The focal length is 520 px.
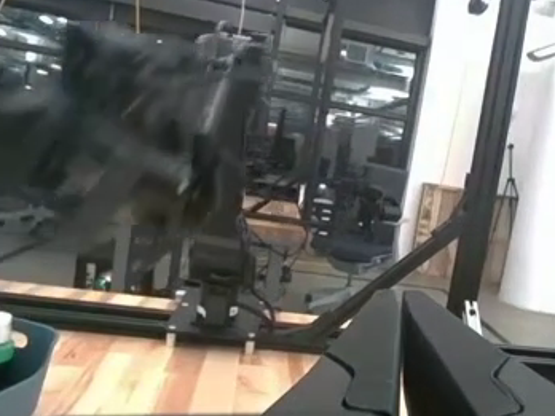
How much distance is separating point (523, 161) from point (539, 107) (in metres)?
0.438

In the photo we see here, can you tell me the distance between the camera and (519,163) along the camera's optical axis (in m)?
3.965

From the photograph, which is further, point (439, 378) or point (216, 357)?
point (216, 357)

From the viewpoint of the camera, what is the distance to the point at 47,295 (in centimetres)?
83.8

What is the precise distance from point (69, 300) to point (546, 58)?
400.0 centimetres

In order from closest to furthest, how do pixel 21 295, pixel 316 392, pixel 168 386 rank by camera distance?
1. pixel 316 392
2. pixel 168 386
3. pixel 21 295

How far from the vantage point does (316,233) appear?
296.1 centimetres

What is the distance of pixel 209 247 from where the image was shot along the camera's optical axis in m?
0.731

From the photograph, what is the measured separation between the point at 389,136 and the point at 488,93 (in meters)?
3.364

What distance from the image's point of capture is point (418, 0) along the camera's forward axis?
3968mm

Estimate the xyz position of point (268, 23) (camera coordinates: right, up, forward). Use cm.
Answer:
(-5.1, 144.5, 414.5)

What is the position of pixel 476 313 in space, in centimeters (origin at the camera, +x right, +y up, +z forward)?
(29.7, -15.8, 73.4)

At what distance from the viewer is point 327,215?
9.556 ft

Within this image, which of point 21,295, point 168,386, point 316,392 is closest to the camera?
point 316,392

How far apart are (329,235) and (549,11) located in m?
2.514

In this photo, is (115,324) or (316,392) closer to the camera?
(316,392)

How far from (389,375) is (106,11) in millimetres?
4566

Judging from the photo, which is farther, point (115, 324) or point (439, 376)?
point (115, 324)

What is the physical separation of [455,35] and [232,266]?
3778 mm

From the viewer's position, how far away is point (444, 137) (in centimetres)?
397.6

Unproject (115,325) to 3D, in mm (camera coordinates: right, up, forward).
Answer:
(-220, -165, 757)

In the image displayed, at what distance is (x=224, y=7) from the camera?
4152 millimetres

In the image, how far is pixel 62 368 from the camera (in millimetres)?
636
